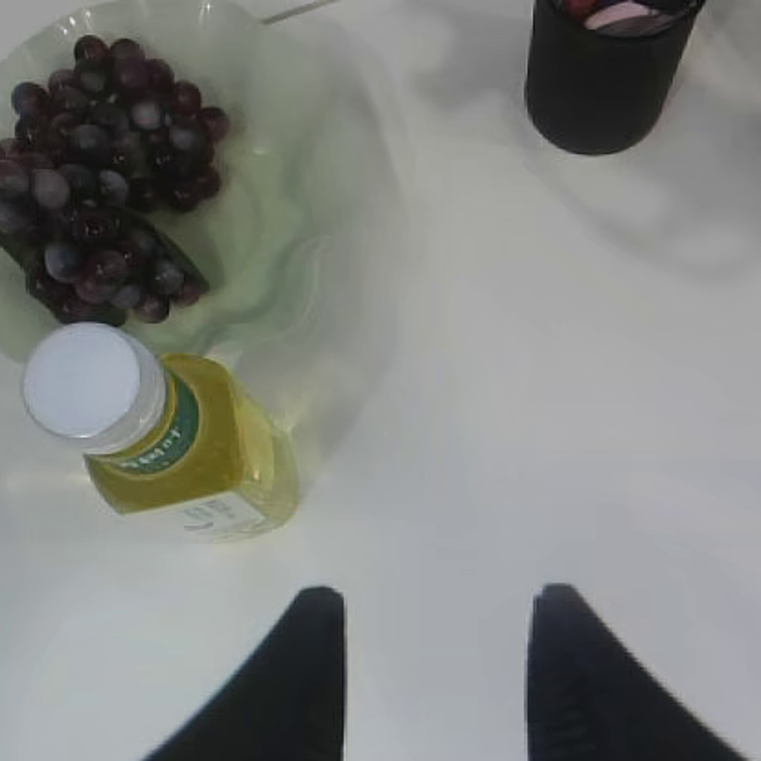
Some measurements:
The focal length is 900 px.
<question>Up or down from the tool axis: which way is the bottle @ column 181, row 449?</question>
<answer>Down.</answer>
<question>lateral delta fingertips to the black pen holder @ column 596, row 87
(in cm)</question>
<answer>Right: 8 cm.</answer>
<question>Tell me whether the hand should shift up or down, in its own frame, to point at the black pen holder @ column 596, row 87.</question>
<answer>Up.</answer>
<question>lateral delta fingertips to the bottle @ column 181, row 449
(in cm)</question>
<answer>Left: 9 cm.</answer>
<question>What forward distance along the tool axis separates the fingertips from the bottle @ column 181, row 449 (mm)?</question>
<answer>About 201 mm.</answer>
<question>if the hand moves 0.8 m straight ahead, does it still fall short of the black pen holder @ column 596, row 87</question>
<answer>No.</answer>
